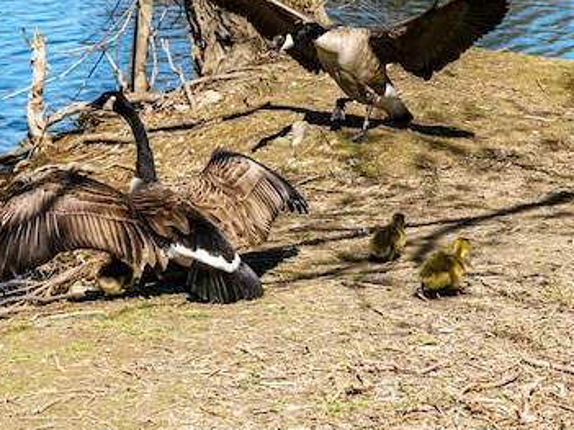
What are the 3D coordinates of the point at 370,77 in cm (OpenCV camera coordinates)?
(72, -119, 939)

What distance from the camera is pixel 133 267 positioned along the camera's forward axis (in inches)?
254

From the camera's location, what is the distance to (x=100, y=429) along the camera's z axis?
4.56 m

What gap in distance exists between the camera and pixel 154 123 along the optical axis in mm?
11159

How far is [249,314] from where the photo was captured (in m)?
5.90

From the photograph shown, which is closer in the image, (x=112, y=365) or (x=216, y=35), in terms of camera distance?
(x=112, y=365)

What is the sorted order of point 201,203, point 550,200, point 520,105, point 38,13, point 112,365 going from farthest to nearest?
point 38,13 → point 520,105 → point 550,200 → point 201,203 → point 112,365

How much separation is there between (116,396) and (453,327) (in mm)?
1801

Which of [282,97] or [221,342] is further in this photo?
[282,97]

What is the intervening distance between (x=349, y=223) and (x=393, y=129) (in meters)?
2.08

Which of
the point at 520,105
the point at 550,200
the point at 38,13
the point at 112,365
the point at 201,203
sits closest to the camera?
the point at 112,365

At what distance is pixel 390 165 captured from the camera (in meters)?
9.32

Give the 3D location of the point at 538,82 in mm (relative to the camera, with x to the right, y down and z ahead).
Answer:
(2615, -1382, 11416)

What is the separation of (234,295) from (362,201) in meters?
2.78

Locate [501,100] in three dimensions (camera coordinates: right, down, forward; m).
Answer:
(2.12, -1.14, 10.85)

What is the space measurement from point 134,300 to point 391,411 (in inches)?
87.6

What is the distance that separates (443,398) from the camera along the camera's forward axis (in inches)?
192

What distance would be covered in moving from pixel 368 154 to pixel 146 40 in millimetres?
3155

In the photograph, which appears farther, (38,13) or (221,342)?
(38,13)

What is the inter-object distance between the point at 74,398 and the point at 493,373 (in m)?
1.94

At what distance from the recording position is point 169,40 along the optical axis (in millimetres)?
17231

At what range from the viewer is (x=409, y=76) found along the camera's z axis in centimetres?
1147

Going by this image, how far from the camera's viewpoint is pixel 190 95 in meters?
11.0
